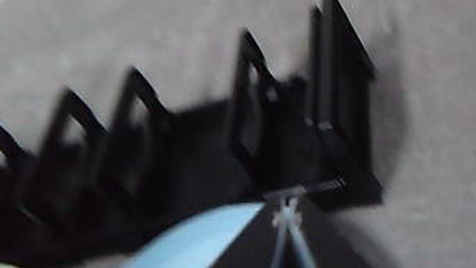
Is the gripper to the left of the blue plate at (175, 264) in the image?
No
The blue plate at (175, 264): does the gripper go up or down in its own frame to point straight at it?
Down
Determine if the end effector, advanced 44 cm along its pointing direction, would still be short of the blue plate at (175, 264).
No
